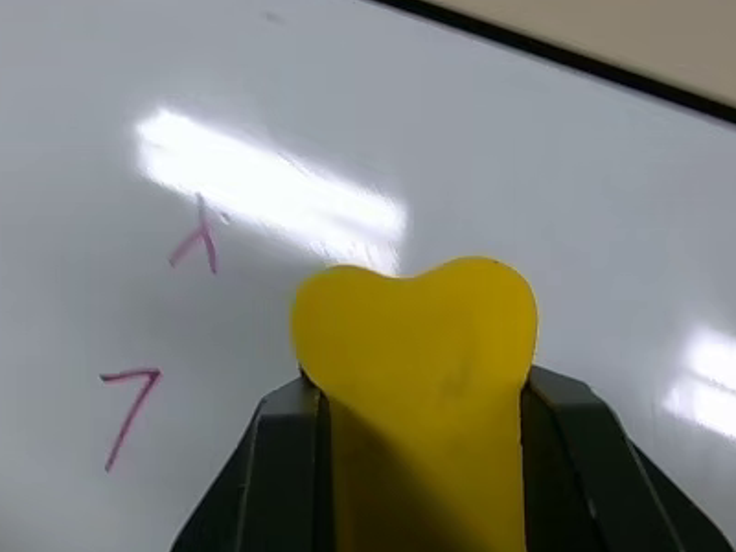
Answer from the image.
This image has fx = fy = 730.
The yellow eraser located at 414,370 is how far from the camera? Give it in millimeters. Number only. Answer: 90
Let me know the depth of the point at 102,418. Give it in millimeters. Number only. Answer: 188
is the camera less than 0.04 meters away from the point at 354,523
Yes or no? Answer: No
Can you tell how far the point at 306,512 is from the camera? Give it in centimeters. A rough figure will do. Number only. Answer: 6
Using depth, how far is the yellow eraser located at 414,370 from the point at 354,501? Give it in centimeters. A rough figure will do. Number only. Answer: 2
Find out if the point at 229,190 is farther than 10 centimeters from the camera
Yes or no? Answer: Yes
